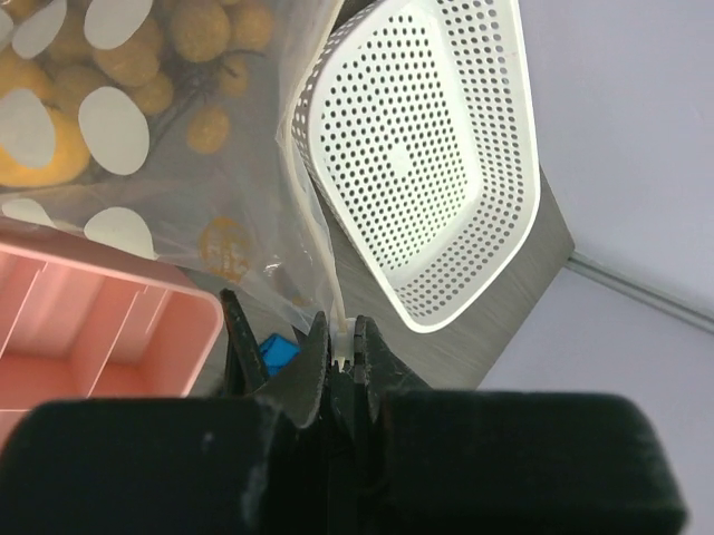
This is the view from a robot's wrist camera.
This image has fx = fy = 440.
Input: What's the distance to the point at (596, 281) from the camera position?
Output: Maybe 0.882 metres.
Input: Tell me the distance between the camera and the point at (44, 136).
Output: I'd say 0.188 metres.
Input: Of the point at (316, 266) and the point at (107, 287), which sits deeper in the scene?
Output: The point at (107, 287) is the more distant one.
Input: Find the depth of the point at (643, 180).
Output: Estimated at 0.541 metres.
Input: Can you estimate how far the point at (596, 281) is from the point at (44, 136)?
Output: Around 0.934 metres, point to point.
Input: Estimate depth: the point at (34, 400).
Output: Roughly 0.299 metres from the viewpoint.
Input: How far is the point at (459, 154) from where the picture was taken?
Output: Around 0.541 metres.
Input: Let me check the distance from the point at (34, 400) to the point at (107, 287).
Output: roughly 0.091 metres
